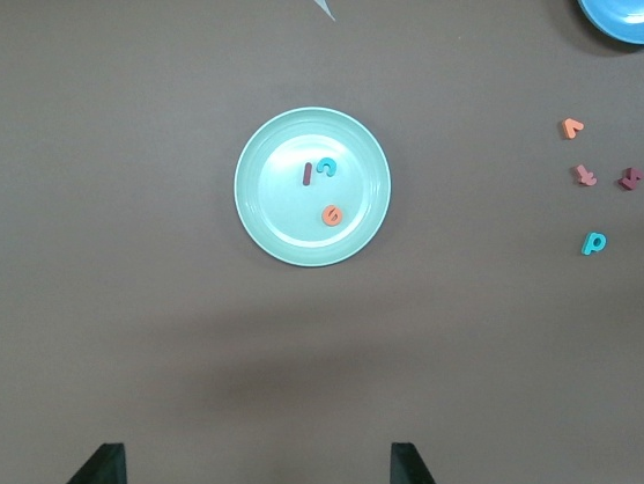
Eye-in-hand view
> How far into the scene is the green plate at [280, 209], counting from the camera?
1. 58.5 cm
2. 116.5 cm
1
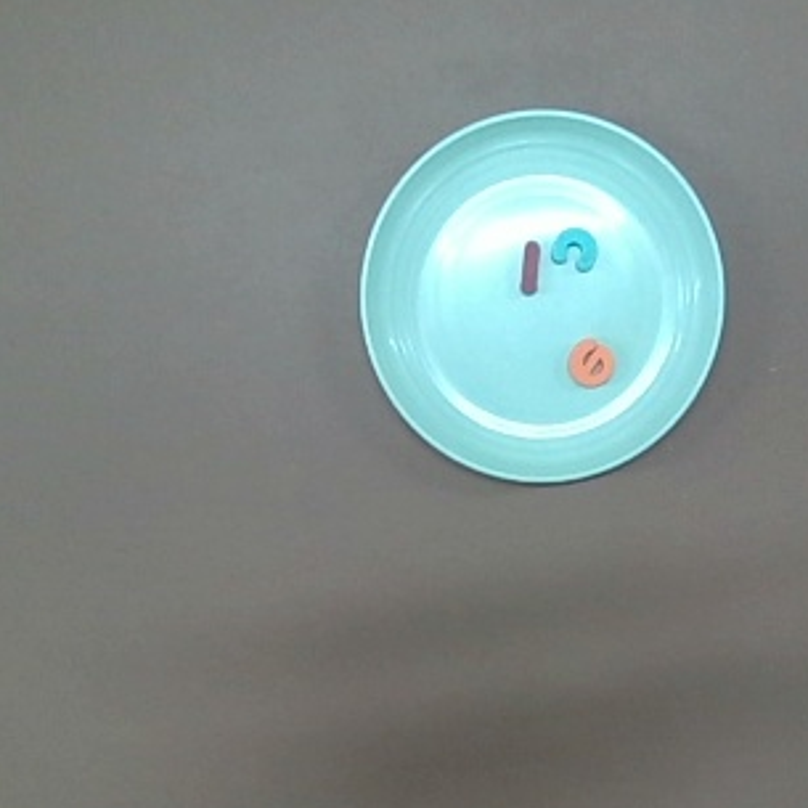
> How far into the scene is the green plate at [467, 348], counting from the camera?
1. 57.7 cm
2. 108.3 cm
1
